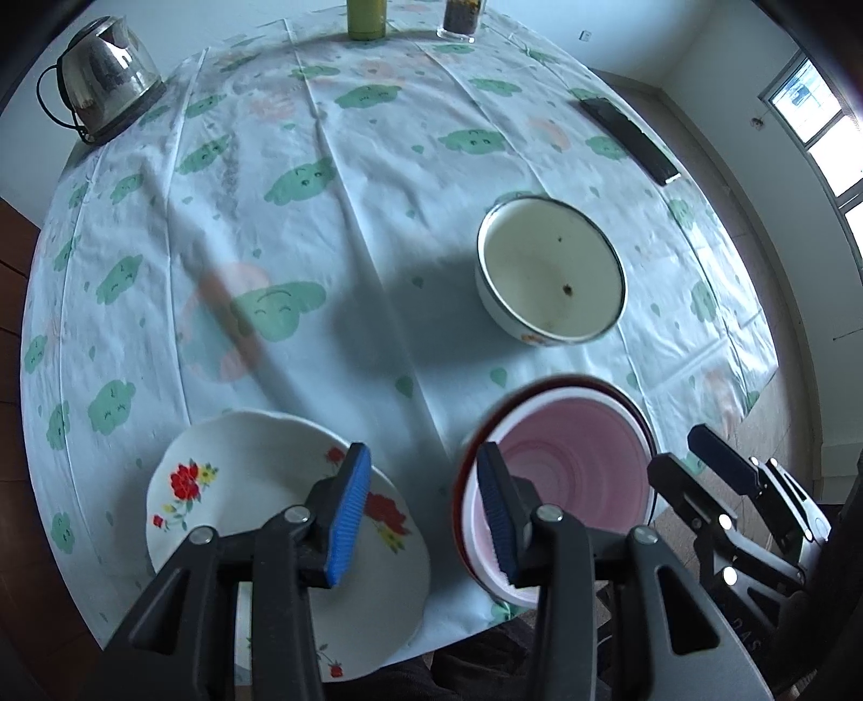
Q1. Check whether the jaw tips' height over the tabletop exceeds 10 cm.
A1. No

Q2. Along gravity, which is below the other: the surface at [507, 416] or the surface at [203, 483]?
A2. It's the surface at [203, 483].

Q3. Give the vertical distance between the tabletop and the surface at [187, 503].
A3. Its height is 2.9 cm.

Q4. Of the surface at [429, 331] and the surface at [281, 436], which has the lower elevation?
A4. It's the surface at [429, 331].

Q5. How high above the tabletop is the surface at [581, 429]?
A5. Its height is 4.0 cm.

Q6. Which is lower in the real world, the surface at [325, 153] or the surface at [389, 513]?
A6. It's the surface at [325, 153].

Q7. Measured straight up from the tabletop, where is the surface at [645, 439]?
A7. It's 6.1 cm up.

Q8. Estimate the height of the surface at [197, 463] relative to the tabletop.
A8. It's 3.4 cm up.

